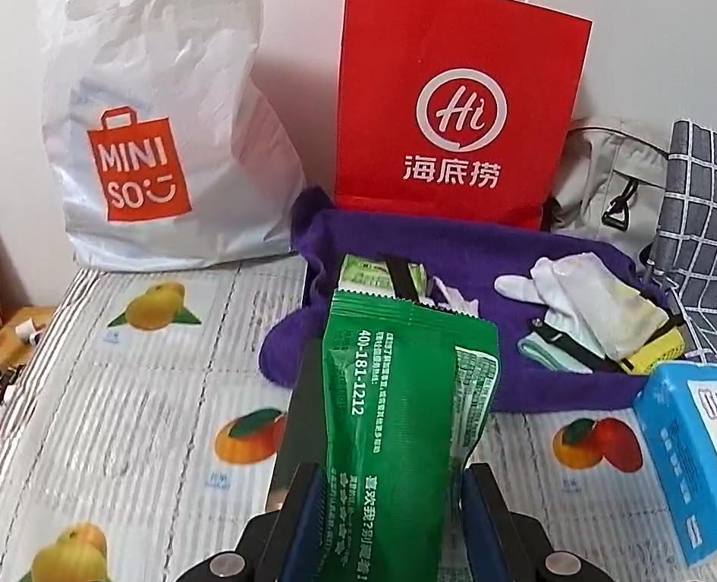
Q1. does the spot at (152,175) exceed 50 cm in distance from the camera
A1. No

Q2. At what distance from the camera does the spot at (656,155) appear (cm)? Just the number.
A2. 43.4

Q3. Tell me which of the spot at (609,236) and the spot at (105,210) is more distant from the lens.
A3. spot at (609,236)

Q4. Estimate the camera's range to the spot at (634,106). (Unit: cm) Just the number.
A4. 51.4

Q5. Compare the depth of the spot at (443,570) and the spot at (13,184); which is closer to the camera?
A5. spot at (443,570)

